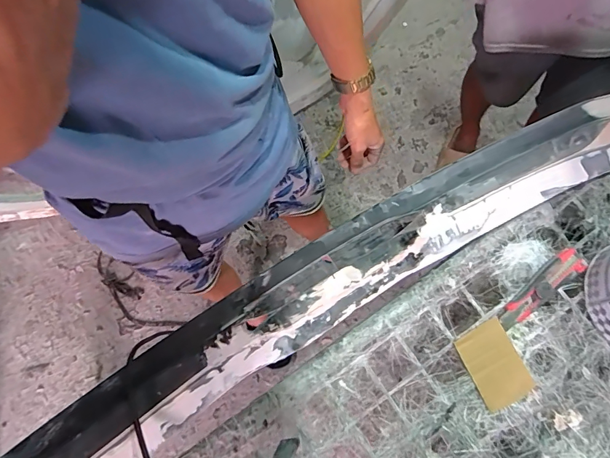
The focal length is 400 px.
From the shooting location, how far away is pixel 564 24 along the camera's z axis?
678 millimetres

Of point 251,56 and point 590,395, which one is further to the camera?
point 590,395

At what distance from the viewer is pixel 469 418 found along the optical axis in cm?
47.7

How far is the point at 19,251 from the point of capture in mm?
1468

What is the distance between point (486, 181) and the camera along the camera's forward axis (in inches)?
20.17

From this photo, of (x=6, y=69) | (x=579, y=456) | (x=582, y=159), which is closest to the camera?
(x=6, y=69)

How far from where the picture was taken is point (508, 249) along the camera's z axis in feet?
1.753

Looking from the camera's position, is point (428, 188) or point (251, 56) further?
point (428, 188)

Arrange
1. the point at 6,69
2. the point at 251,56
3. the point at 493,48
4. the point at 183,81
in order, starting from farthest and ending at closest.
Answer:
the point at 493,48 → the point at 251,56 → the point at 183,81 → the point at 6,69

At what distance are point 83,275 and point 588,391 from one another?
4.747 feet

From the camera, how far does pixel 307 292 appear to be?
0.495 metres

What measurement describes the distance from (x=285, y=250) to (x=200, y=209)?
860 mm

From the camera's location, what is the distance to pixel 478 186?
0.512 meters

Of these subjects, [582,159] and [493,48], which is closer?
[582,159]

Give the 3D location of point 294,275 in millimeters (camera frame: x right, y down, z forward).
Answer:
(-12, 58, 503)

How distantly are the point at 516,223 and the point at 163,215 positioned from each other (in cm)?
47.3

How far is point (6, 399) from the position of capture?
50.83 inches

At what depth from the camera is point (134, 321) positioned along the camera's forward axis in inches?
52.22

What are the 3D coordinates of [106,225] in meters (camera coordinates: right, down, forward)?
(-0.237, -0.004, 0.493)

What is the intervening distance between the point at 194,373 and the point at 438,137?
127.3 cm

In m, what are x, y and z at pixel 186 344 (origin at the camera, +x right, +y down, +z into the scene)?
(-0.138, 0.135, 0.476)

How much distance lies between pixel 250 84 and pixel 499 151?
0.359 m

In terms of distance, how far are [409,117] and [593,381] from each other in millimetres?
1193
